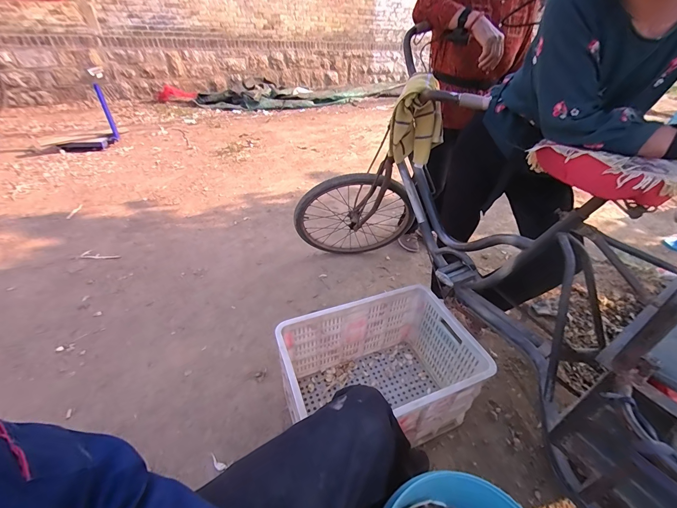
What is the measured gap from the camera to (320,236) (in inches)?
61.45

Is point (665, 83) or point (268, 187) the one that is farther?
point (268, 187)

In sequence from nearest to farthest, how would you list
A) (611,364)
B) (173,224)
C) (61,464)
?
(61,464) → (611,364) → (173,224)

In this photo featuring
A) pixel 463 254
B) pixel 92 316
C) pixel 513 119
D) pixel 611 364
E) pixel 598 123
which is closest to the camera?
pixel 611 364

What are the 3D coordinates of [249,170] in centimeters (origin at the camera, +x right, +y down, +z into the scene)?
(-76.4, -71.6, 260.6)

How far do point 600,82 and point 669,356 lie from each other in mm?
523

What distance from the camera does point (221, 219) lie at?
6.348ft

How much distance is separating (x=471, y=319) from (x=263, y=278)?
0.94 metres

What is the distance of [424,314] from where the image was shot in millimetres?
1057

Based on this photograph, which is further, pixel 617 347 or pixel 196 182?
pixel 196 182

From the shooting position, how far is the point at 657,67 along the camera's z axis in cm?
58.7

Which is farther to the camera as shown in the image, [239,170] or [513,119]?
[239,170]

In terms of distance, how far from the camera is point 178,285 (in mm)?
1400

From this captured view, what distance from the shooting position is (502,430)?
0.94 metres

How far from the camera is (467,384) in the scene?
0.76 meters

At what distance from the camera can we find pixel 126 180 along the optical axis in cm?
224.8

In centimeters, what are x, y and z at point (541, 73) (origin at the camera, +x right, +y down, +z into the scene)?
(42.1, -37.3, 63.2)

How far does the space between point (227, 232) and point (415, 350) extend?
1242mm

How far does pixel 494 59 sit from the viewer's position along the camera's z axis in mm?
955

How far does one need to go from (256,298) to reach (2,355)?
0.87 metres

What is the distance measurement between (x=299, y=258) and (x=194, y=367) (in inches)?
28.64

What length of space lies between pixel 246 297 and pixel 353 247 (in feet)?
2.04

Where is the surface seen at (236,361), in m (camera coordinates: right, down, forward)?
(-0.372, 0.391, 1.112)
